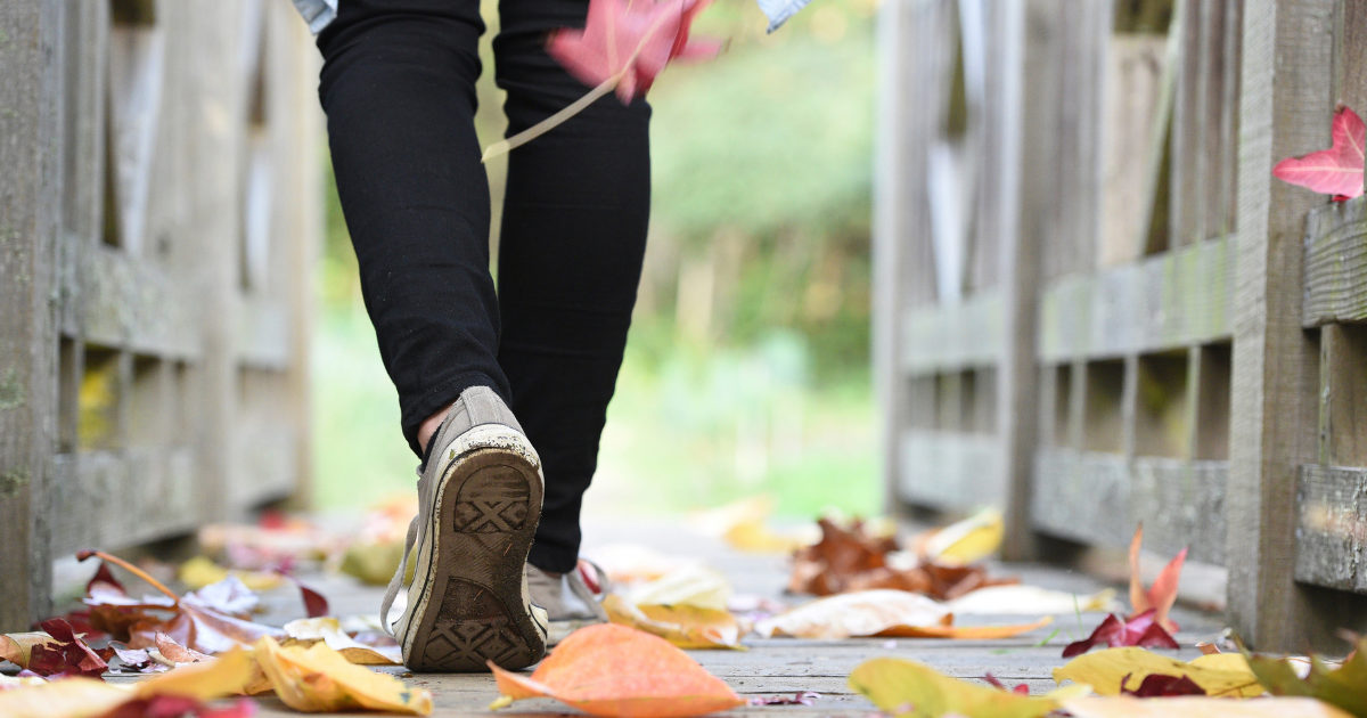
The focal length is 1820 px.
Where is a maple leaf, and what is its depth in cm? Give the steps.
Pixel: (1126, 635)
Opposite edges: (1064, 647), (1167, 630)
Span in the image = √((1167 - 1064)² + (647 - 630)²) = 104 px
Real span ≈ 8.3 cm
Distance = focal length × real span / span in the image = 1820 × 8.3 / 104 = 145.3 cm
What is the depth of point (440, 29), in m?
1.357
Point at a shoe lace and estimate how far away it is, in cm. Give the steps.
Pixel: (404, 561)
Opposite edges: (384, 630), (422, 466)
Span in the image = √((422 - 384)² + (630 - 466)²) = 168 px
Real span ≈ 12.6 cm
Distance = focal length × real span / span in the image = 1820 × 12.6 / 168 = 136.5 cm
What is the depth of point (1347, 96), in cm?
146.4
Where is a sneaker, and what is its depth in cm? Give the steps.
Pixel: (473, 546)
Opposite edges: (459, 669), (486, 388)
Span in the image = √((486 - 459)² + (669 - 388)²) = 282 px
Real span ≈ 19.6 cm
Distance = focal length × real span / span in the image = 1820 × 19.6 / 282 = 126.5 cm
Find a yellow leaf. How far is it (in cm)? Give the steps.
Pixel: (1153, 662)
Opposite edges: (1057, 668), (1257, 678)
Span in the image = √((1257 - 1057)² + (678 - 668)²) = 200 px
Real span ≈ 13.4 cm
Distance = focal length × real span / span in the image = 1820 × 13.4 / 200 = 121.9 cm
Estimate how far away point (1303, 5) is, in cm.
148.1
